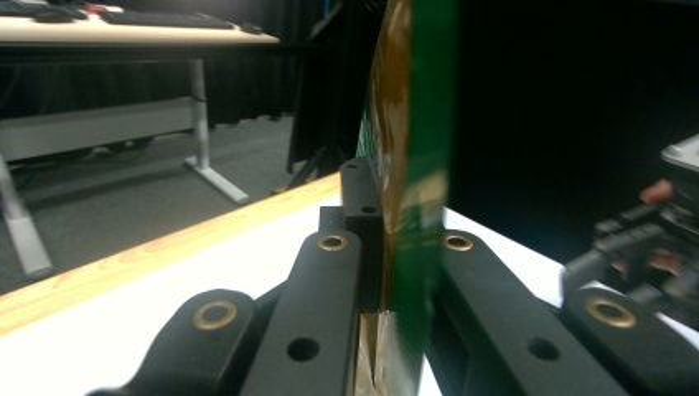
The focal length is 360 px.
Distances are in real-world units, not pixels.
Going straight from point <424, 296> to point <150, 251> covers forty-two centimetres.
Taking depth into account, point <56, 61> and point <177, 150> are one hundred twenty-five centimetres apart.
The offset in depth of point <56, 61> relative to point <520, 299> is seventy-four centimetres.
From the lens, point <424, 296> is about seven centimetres away.
